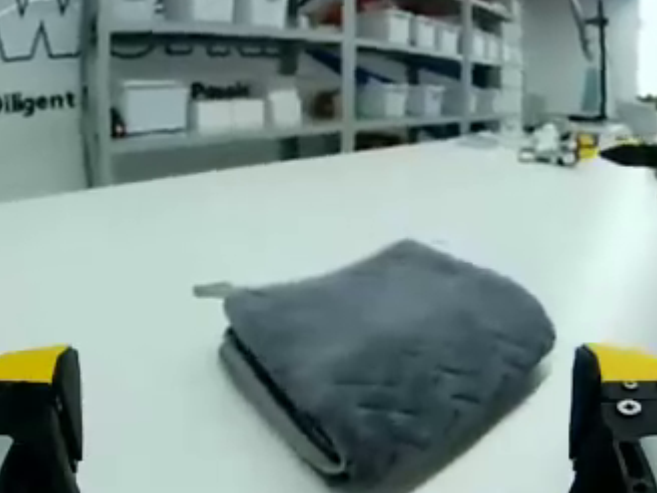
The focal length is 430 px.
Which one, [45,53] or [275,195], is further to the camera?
[45,53]

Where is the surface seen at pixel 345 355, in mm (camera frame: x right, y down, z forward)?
(9, 62, 233)

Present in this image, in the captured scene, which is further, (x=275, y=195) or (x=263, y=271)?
(x=275, y=195)

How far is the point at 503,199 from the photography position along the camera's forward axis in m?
0.74

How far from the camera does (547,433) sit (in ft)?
0.72

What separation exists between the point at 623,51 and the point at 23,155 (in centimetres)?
637.9

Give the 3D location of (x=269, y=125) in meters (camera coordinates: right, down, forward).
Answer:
(-0.371, -0.750, 2.552)

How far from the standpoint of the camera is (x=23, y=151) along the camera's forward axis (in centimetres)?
193.8

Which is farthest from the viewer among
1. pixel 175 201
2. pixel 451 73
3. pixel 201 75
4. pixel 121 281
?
pixel 451 73

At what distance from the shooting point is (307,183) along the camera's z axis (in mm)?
853

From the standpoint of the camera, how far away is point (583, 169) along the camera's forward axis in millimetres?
1021

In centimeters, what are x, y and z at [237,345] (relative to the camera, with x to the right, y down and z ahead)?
(-6.3, 7.1, 28.9)

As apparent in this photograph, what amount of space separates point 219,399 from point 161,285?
18.6 cm

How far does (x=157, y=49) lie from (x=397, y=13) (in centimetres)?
169.6

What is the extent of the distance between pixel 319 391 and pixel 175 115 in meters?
2.32

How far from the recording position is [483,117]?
401.2 centimetres

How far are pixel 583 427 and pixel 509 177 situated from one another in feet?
3.04

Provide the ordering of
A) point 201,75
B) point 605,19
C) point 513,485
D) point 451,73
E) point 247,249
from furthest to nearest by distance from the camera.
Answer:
point 451,73
point 201,75
point 605,19
point 247,249
point 513,485

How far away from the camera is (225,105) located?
7.707 feet

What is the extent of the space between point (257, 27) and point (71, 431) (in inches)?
91.29

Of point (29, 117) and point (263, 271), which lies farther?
point (29, 117)

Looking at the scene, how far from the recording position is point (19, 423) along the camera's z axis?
6.9 cm

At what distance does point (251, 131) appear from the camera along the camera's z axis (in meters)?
2.36
